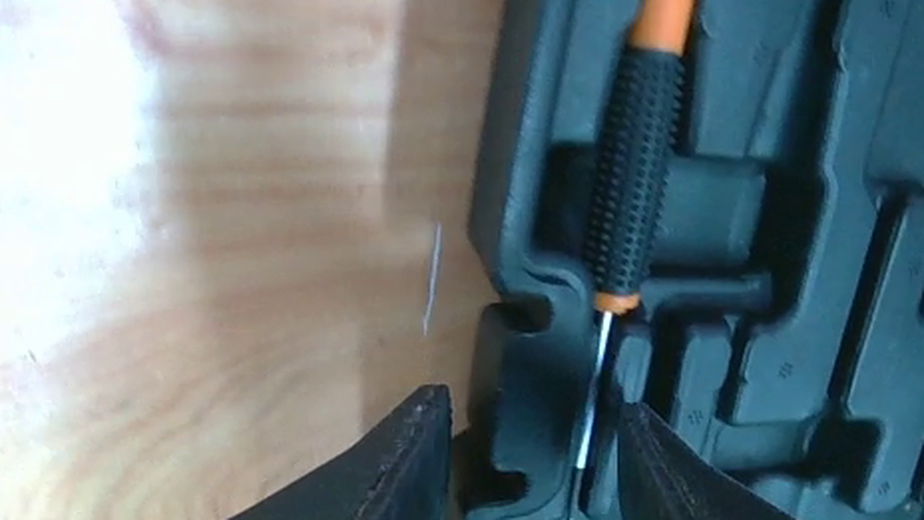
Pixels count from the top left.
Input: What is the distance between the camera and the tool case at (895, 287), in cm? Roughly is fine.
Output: Somewhere near 16 cm.
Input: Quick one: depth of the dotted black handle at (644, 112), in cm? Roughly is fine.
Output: Maybe 13 cm.
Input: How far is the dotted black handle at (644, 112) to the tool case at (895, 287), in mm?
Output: Roughly 71 mm in a straight line.
